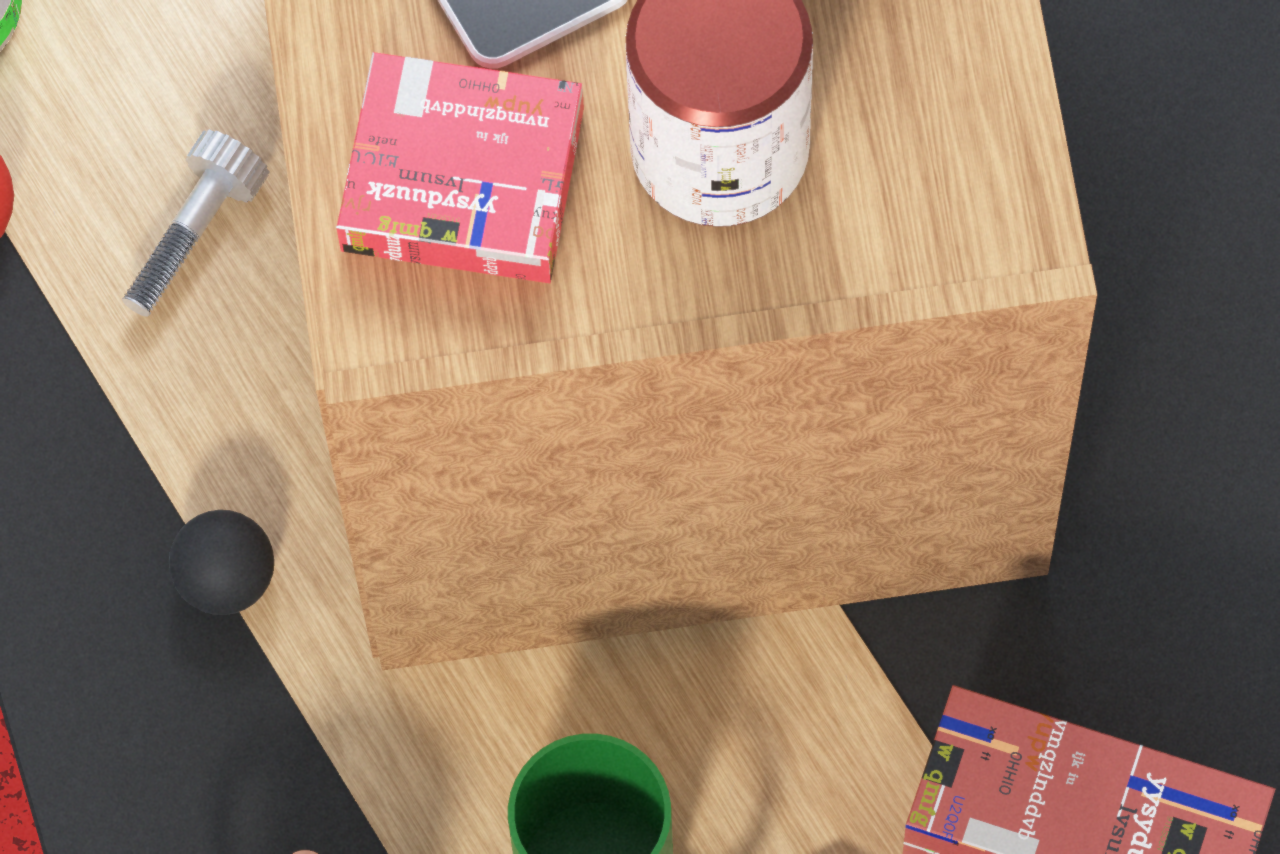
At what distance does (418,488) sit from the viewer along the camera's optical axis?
2.21m

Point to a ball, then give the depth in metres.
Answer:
(221, 562), 2.408 metres

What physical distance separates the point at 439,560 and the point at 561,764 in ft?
0.37

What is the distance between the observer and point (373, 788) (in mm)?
2419

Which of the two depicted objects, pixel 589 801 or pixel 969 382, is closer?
pixel 969 382

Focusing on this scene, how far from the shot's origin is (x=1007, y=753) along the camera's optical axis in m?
2.31

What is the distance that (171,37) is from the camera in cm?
255.6

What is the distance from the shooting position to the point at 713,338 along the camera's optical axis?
2114 mm

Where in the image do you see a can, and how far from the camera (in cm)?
[719, 104], 203.1 cm

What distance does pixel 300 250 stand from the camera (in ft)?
6.99

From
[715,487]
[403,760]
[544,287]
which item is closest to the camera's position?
[544,287]

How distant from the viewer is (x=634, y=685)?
7.987 feet

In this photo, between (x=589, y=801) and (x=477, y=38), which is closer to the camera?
(x=477, y=38)

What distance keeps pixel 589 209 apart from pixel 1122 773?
38.2 cm

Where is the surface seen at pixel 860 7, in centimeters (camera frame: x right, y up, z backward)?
(9.2, 17.5, -216.5)

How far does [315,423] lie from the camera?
8.147 feet

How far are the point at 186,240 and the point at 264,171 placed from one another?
0.05m

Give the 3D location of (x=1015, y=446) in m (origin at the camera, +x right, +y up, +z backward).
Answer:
(0.165, -0.009, -2.276)

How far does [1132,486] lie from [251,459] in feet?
1.38
